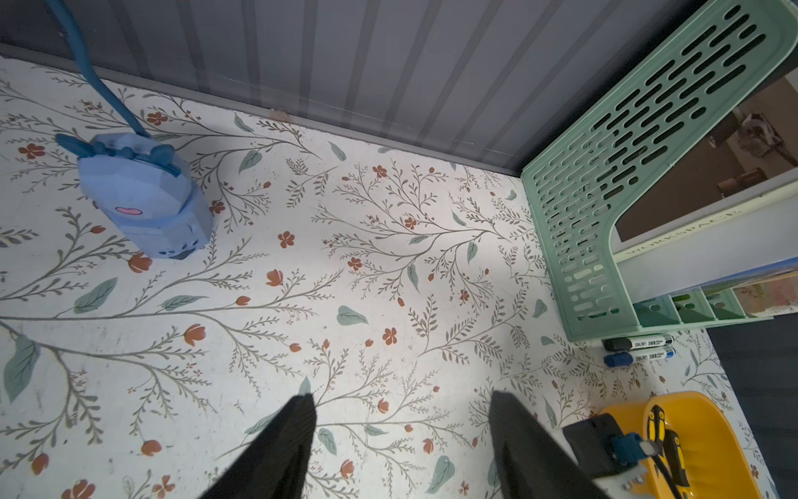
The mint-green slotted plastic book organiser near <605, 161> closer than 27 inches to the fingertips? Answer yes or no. yes
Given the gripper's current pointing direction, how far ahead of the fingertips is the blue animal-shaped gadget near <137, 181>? 4.2 inches
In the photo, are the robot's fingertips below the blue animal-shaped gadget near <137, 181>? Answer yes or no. yes
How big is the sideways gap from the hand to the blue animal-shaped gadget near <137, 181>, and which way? left 6.2 inches
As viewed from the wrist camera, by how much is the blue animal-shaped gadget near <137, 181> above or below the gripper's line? up 1.8 inches
